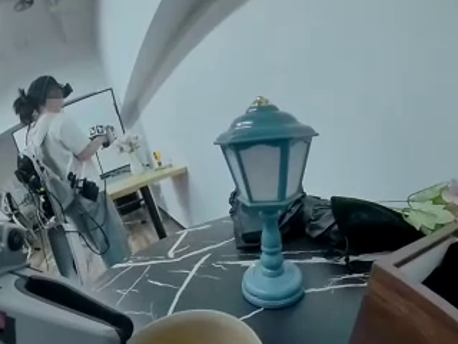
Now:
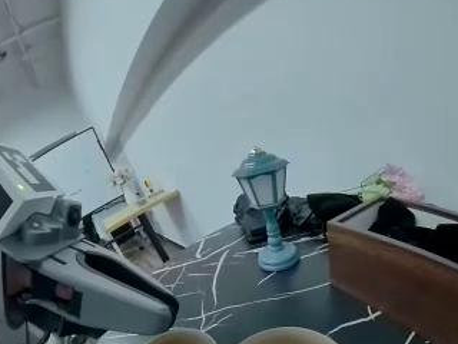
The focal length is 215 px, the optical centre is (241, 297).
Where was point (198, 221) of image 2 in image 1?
[204, 202]
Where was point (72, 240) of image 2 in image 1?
moved
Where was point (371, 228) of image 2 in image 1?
[430, 283]
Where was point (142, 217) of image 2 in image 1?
[144, 190]
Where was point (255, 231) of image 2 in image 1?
[248, 235]
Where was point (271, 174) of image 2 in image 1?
[280, 145]
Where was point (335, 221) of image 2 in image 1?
[386, 263]
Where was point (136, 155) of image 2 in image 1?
[150, 123]
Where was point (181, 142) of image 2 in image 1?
[195, 114]
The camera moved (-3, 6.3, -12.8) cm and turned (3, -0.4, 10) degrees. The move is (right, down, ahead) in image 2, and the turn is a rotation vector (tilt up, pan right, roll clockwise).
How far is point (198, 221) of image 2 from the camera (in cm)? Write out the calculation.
In image 1: (204, 202)
Lens distortion: too large to triangulate
Estimated depth ≈ 157.3 cm
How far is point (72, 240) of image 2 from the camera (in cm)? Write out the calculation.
In image 1: it moved, so can't triangulate
Estimated depth ≈ 15.6 cm
